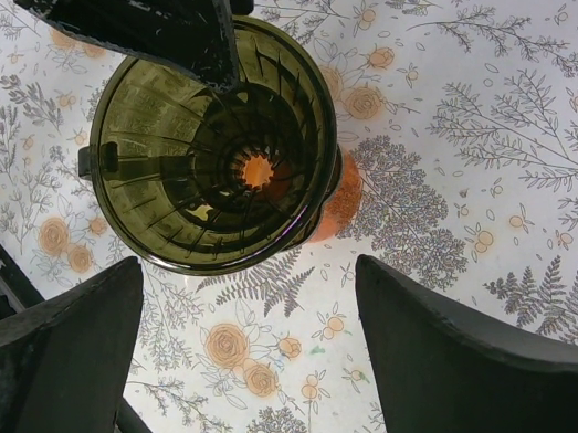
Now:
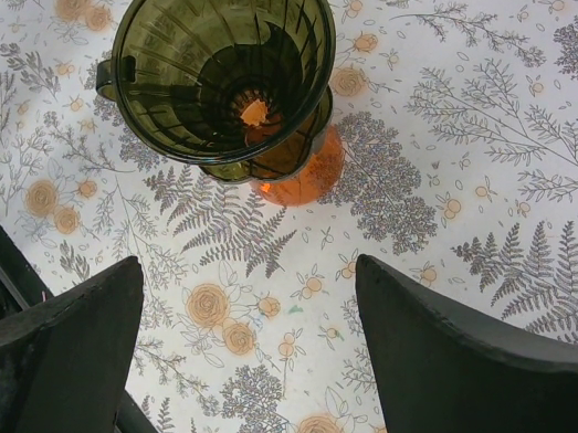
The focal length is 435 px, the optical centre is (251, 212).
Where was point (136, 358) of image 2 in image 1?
[158, 399]
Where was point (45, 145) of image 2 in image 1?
[53, 181]
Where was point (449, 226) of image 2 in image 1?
[480, 261]
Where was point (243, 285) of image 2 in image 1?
[262, 325]
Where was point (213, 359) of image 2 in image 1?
[236, 401]
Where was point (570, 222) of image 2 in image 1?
out of view
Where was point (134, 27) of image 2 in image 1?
[112, 108]
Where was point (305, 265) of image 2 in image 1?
[325, 304]
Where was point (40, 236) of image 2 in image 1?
[55, 275]
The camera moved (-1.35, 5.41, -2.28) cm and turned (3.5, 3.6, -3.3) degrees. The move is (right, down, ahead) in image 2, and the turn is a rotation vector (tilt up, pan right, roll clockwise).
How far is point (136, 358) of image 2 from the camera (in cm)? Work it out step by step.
In image 1: (158, 399)
Lens distortion: small
With the camera's turn undone = (158, 399) rotated by (-3.5, -3.6, 3.3) degrees = (114, 428)
Parallax in y = 428 − 358 = 70 px
Pixels from centre = 428 − 212 = 216 px
Depth = (focal length × move down − pixels from centre × move ahead) ÷ parallax = (435 × 5.41 − 216 × (-2.28)) ÷ 70 = (2353.35 − (-492.48)) ÷ 70 = 2845.83 ÷ 70 = 40.7 cm
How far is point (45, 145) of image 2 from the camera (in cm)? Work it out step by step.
In image 1: (53, 181)
Lens distortion: small
With the camera's turn undone = (53, 181) rotated by (-3.5, -3.6, 3.3) degrees = (21, 195)
Parallax in y = 195 − 145 = 50 px
Pixels from centre = 195 − 212 = -17 px
Depth = (focal length × move down − pixels from centre × move ahead) ÷ parallax = (435 × 5.41 − (-17) × (-2.28)) ÷ 50 = (2353.35 − 38.76) ÷ 50 = 2314.59 ÷ 50 = 46.3 cm
